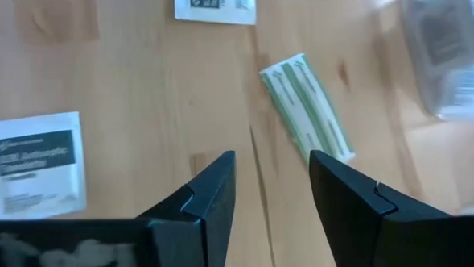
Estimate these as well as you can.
Suppose an object were set at the exact midpoint of the small printed packet at column 41, row 181 and the greenish strip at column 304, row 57. Would it show up right of the small printed packet at column 41, row 181 in the image? Yes.
If the robot kept only the right half of the image, would the small printed packet at column 41, row 181 still be visible? No.
In a top-to-bottom list of what's in the photo, would the small printed packet at column 41, row 181 be placed ahead of the greenish strip? No.
